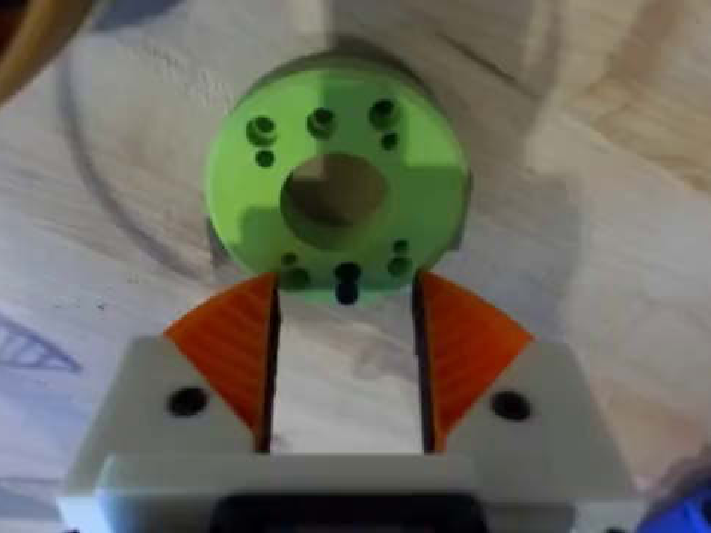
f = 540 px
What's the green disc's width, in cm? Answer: Roughly 8.6 cm.
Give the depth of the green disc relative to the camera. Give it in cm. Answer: Roughly 19.3 cm.
